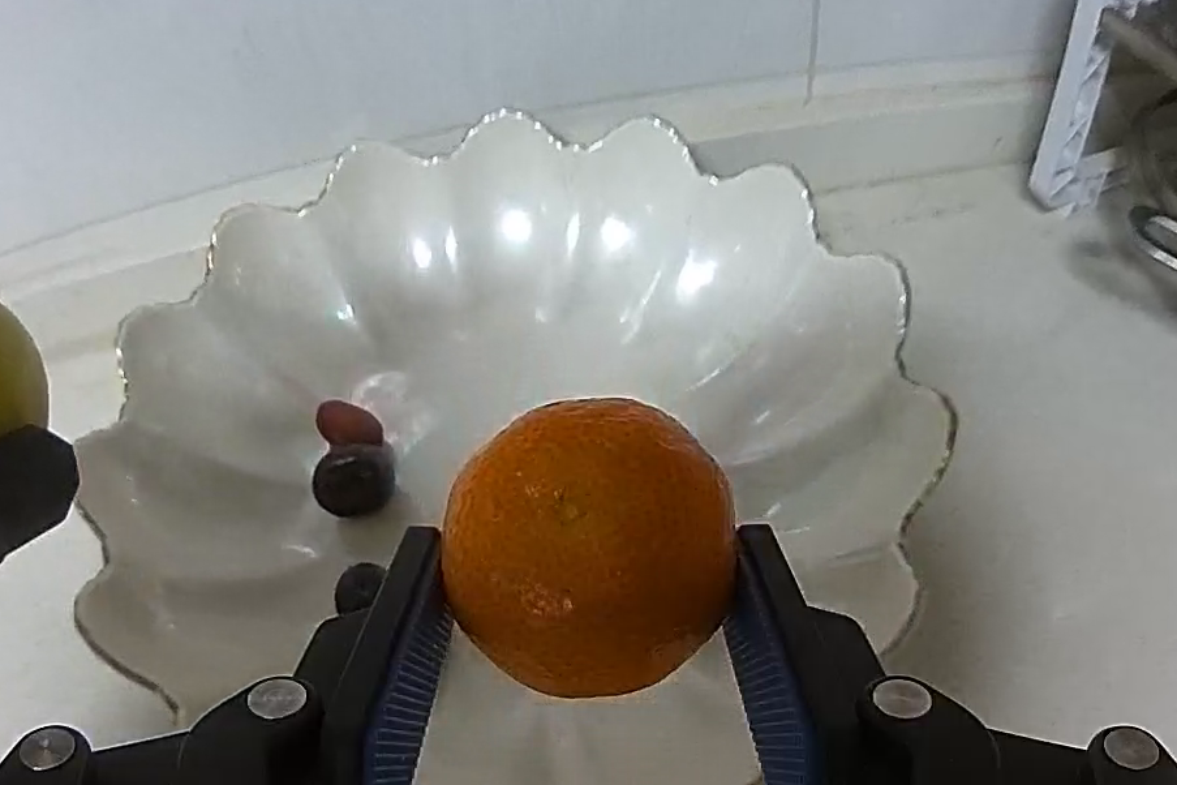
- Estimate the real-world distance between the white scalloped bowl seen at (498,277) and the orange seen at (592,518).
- Approx. 9.8 in.
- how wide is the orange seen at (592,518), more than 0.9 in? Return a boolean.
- True
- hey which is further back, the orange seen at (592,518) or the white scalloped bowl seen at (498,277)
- The white scalloped bowl.
